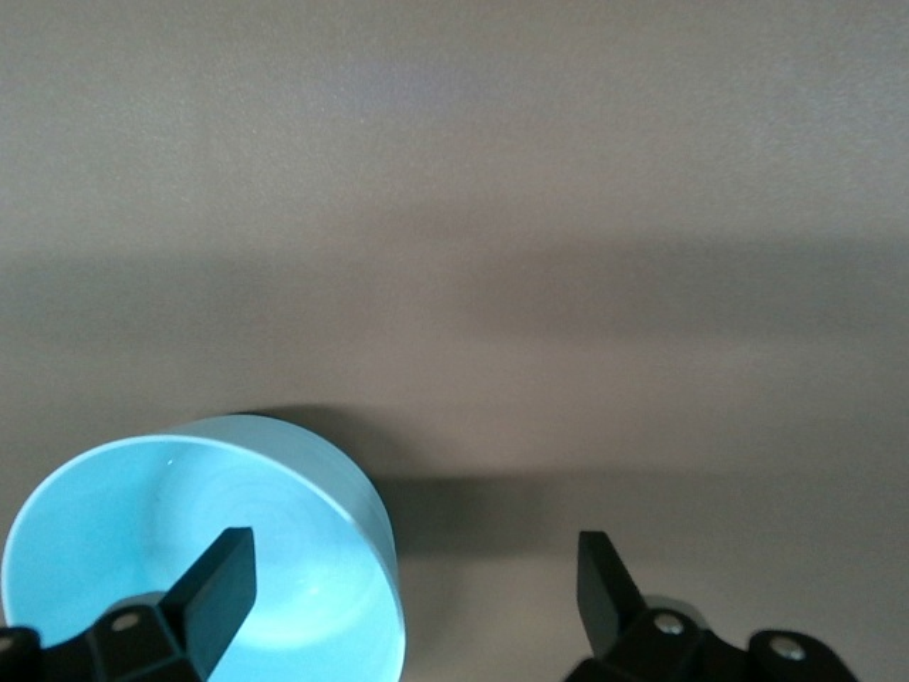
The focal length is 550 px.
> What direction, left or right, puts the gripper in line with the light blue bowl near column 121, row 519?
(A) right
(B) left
(B)
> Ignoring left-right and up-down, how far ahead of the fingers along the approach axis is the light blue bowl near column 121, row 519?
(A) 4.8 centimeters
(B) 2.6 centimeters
(B)
